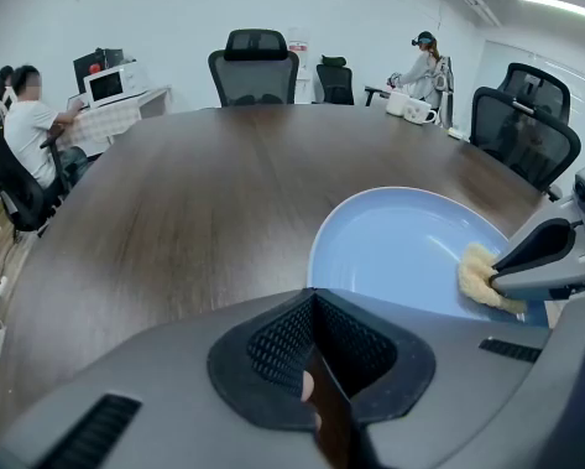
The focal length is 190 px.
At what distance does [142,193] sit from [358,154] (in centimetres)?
38.0

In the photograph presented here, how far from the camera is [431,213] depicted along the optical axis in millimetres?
203

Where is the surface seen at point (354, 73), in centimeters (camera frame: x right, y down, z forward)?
(90.1, -241.2, 208.5)

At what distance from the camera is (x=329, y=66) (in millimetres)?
1932

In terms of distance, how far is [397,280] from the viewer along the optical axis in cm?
15.9

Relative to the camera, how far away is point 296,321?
0.092 metres

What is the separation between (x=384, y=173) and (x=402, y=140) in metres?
0.249

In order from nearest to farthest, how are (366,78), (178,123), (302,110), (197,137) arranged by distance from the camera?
(197,137), (178,123), (302,110), (366,78)

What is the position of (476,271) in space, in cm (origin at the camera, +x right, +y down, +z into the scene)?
(18.4, 4.7, 14.0)

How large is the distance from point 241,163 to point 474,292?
35.4cm

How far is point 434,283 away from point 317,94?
2894 mm

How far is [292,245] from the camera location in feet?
0.621

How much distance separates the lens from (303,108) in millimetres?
565

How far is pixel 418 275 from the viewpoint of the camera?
160 millimetres

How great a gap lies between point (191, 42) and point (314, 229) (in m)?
2.819

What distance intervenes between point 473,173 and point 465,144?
352 mm

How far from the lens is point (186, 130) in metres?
0.394

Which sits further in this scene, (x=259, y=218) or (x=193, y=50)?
(x=193, y=50)

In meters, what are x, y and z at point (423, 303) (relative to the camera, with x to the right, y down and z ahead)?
(0.119, 0.069, 0.149)

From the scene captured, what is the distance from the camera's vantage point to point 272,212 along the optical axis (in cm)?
22.0

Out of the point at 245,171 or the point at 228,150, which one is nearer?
the point at 245,171

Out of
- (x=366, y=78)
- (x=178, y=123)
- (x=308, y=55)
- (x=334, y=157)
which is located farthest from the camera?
(x=366, y=78)

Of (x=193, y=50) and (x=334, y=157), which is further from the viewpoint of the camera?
(x=193, y=50)
